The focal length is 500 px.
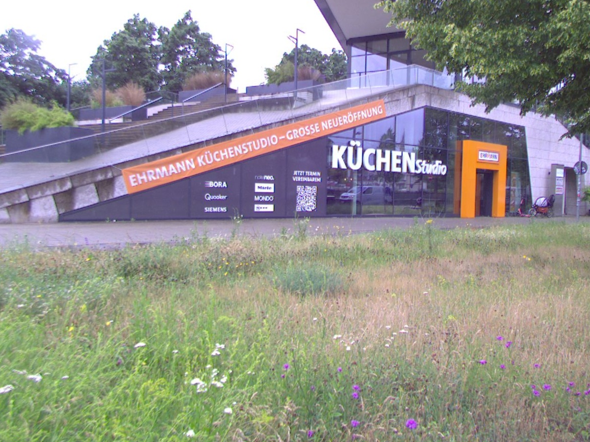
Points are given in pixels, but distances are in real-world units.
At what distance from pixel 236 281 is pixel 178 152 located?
11.9 metres

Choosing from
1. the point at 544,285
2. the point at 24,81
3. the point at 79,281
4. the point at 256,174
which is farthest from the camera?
the point at 24,81

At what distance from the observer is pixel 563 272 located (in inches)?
303

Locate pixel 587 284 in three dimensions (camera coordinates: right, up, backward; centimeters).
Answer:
(393, -82, -657)

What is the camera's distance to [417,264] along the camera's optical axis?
8255 mm

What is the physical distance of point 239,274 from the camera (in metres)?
6.60

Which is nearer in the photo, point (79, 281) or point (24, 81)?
point (79, 281)

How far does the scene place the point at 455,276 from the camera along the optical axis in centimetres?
734

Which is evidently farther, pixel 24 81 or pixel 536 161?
pixel 24 81

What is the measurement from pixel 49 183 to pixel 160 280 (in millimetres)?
10761

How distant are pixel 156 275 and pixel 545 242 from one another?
29.7ft

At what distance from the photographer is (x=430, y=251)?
10.2 metres

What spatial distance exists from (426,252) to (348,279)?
11.4 ft

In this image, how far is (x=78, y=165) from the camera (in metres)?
17.0

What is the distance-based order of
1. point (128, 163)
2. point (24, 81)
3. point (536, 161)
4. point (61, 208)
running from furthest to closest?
point (24, 81)
point (536, 161)
point (128, 163)
point (61, 208)

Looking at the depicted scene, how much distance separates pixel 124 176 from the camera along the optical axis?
54.0 ft

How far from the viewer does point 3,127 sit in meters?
19.6

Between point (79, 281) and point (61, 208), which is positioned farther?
point (61, 208)

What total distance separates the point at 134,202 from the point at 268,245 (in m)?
8.56

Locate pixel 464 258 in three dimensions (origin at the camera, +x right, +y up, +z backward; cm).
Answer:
(315, -68, -919)

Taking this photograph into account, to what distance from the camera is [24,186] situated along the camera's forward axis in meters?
14.9

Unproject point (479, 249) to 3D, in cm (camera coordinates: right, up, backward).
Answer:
(381, -56, -1018)

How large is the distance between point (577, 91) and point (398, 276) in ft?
13.9
